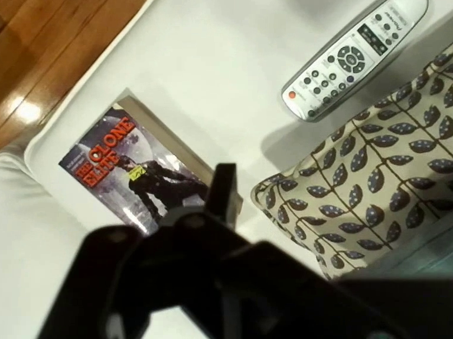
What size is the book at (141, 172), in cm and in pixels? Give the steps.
Physical size ≈ 12.1 cm
Opposite edges: (92, 126), (178, 206)
Size in pixels = √((178 − 92)² + (206 − 126)²) = 117 px
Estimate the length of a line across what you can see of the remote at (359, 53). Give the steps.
Physical size ≈ 5.4 cm
Opposite edges: (340, 32), (377, 72)
Size in pixels = √((377 − 340)² + (72 − 32)²) = 54 px
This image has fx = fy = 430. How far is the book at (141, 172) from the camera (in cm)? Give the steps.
Distance from the camera = focal length × physical size ÷ size in pixels = 430 × 12.1 ÷ 117 = 44.5 cm
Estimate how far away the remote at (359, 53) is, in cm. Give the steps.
Distance from the camera = focal length × physical size ÷ size in pixels = 430 × 5.4 ÷ 54 = 43.0 cm
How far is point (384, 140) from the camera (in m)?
0.318
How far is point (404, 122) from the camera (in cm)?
31.7
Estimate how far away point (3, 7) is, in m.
0.987
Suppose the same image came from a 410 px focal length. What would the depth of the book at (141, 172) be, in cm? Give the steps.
Distance from the camera = focal length × physical size ÷ size in pixels = 410 × 12.1 ÷ 117 = 42.4 cm
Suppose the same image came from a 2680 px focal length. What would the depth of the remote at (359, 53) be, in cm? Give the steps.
Distance from the camera = focal length × physical size ÷ size in pixels = 2680 × 5.4 ÷ 54 = 268.0 cm
